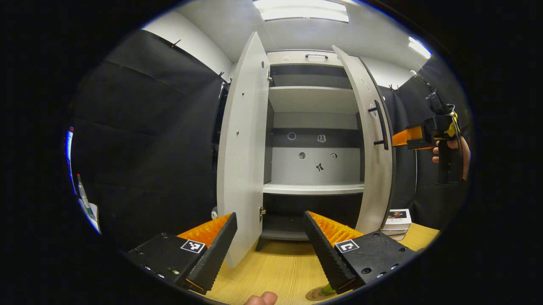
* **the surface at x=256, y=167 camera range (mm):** 342
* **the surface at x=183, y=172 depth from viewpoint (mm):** 728
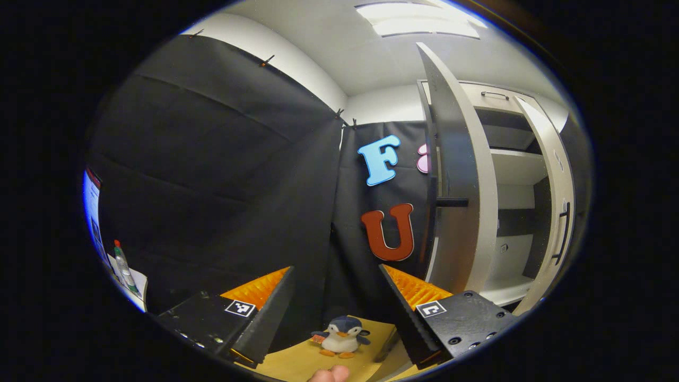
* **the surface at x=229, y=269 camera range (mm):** 495
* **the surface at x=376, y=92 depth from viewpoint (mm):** 1726
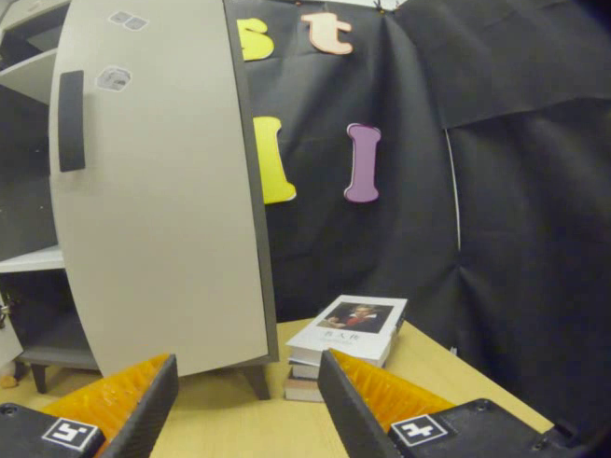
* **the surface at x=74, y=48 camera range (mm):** 226
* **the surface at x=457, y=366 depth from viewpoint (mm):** 463
